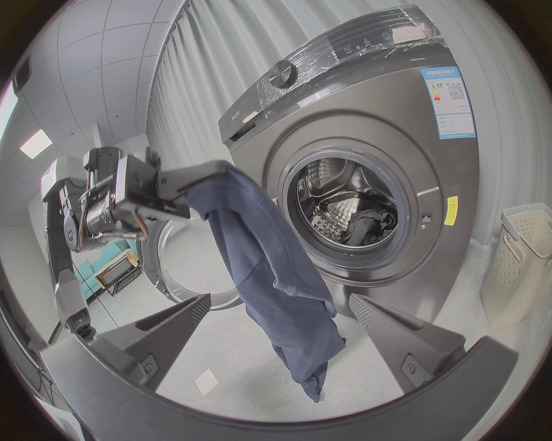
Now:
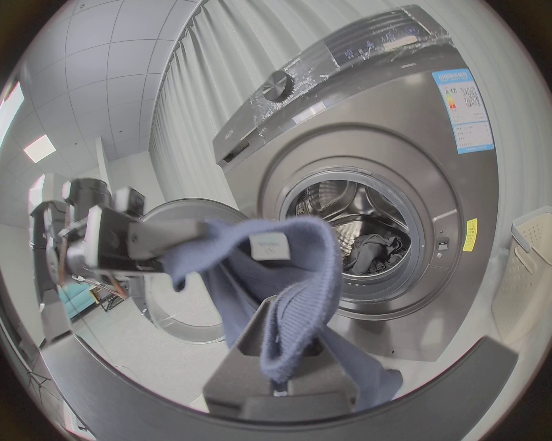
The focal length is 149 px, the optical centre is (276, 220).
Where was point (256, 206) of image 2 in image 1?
[261, 181]
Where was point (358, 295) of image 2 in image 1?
[351, 263]
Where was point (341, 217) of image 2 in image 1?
[339, 194]
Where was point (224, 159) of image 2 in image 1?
[231, 139]
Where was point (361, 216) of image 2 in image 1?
[358, 193]
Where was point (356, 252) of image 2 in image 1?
[352, 227]
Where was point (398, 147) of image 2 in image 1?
[387, 132]
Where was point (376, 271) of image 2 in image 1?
[369, 243]
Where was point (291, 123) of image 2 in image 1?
[295, 107]
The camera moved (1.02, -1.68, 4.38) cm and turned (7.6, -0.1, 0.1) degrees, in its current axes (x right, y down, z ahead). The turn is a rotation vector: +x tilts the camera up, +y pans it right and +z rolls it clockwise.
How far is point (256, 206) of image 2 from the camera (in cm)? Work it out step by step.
In image 1: (261, 181)
Lens distortion: small
With the camera's turn undone = (261, 181) rotated by (-7.6, 0.1, -0.1) degrees = (262, 202)
Shift in x = 262 - 256 = 6 px, too small to triangulate
Depth by eye ≈ 40.7 cm
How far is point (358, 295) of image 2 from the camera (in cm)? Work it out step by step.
In image 1: (351, 263)
Lens distortion: too large to triangulate
Depth by eye ≈ 30.9 cm
